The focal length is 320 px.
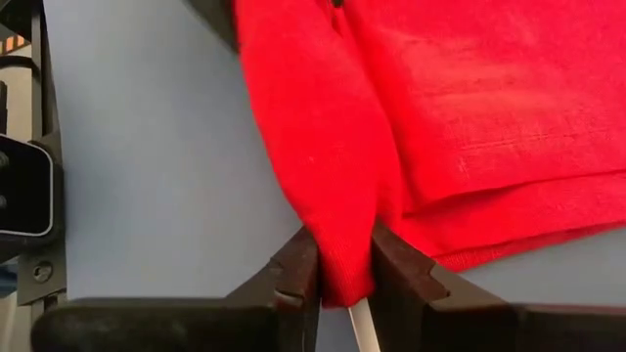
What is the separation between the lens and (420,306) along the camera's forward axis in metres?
0.061

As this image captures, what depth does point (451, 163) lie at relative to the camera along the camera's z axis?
11.7cm

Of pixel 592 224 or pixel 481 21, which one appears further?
pixel 481 21

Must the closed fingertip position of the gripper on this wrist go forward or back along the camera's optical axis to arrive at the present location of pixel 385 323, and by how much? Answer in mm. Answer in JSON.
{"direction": "back", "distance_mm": 28}

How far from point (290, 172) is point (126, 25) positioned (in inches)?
4.56

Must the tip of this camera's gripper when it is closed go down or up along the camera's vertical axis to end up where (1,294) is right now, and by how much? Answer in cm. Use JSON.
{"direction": "down", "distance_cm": 2.9}

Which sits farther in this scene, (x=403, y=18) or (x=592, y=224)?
(x=403, y=18)

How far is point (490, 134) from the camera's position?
0.122 m

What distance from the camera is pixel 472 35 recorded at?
5.63 inches

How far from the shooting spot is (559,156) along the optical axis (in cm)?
12.0

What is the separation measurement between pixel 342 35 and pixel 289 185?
8.0 centimetres

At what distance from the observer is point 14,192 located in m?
0.125

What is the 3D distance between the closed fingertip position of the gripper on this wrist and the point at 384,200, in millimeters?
17

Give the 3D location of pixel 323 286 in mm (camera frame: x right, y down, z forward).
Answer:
(3, 31, 88)

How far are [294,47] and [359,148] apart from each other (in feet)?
0.164

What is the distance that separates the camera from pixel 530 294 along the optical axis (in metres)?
0.113

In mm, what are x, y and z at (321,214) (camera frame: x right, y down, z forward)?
(2, 12, 98)

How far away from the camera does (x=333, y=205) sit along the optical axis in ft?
0.326

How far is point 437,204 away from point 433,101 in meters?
0.043

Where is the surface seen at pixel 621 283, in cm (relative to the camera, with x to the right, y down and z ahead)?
(11.0, 3.8, 11.2)

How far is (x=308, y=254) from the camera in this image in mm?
77

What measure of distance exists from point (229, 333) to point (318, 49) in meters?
0.113

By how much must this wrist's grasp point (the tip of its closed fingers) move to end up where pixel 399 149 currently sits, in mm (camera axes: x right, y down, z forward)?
(23, -29, 15)

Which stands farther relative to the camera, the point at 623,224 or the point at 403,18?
the point at 403,18

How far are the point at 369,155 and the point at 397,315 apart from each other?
0.054 meters
